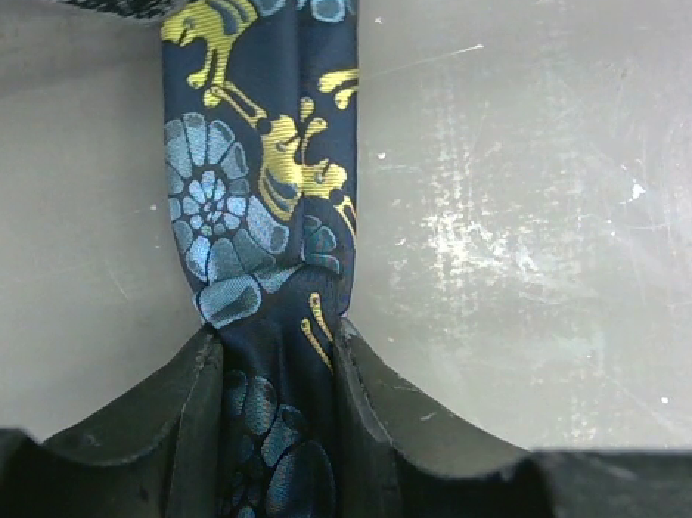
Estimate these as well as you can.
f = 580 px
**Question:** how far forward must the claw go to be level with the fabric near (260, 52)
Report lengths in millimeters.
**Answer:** ~35 mm

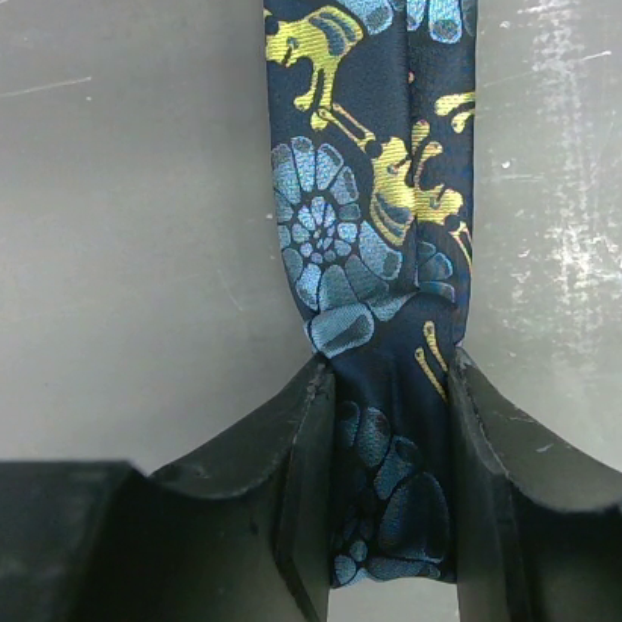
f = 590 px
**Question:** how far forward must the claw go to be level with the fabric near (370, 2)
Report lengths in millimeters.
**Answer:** ~45 mm

